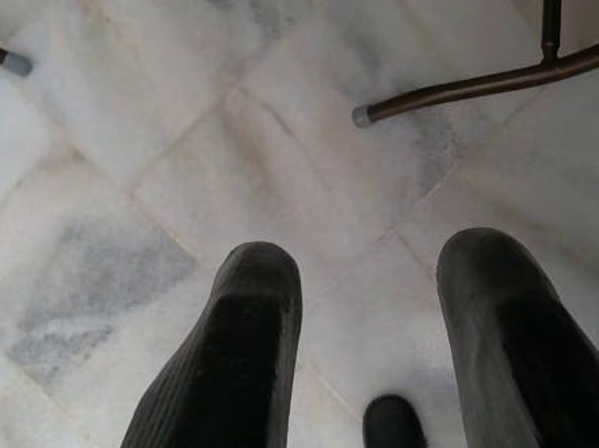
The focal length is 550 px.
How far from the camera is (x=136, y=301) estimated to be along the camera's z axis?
2.313 feet

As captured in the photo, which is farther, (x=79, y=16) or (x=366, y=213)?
(x=79, y=16)

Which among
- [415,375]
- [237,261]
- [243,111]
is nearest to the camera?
[237,261]

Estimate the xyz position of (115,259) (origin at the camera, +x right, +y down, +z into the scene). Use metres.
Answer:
(-0.233, 0.046, 0.717)

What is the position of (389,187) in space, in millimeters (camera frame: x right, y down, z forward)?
(115, -45, 695)

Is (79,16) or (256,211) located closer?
(256,211)

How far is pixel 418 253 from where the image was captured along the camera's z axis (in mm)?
678

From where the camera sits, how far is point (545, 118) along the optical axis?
0.689 m

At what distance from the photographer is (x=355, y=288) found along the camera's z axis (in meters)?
0.678

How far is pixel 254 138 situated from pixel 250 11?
0.179 meters

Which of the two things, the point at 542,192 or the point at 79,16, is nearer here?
the point at 542,192

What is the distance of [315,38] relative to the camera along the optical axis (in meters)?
0.739

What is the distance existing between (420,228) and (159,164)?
0.347m

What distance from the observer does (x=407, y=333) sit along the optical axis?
66.2 centimetres

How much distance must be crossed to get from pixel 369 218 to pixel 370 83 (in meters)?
0.179

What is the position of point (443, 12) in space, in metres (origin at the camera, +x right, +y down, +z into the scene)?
(0.191, -0.279, 0.726)

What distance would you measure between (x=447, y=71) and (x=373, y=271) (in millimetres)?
279

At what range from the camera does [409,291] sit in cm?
67.1

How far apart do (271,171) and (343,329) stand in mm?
221

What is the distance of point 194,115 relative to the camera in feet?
2.423

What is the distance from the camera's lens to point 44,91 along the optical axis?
0.769 metres

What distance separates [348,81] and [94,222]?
37.7 cm

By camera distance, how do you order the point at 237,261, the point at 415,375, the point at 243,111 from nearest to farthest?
the point at 237,261 < the point at 415,375 < the point at 243,111
